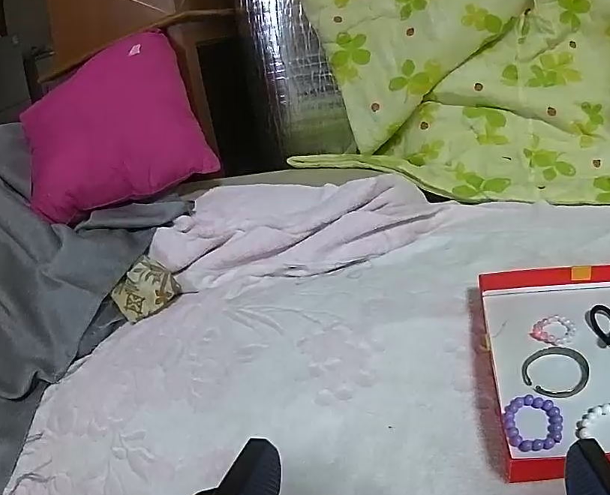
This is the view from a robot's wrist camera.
Operator: Is point 423,379 farther from the camera than point 481,223, or is it the other way around?
Robot: point 481,223
Operator: Can you tell me whether point 239,206 or point 298,350 is closer to the camera?
Robot: point 298,350
Operator: I'm trying to figure out how much farther back point 452,60 is than point 500,434. Any idea in centimeters?
Robot: 55.9 centimetres
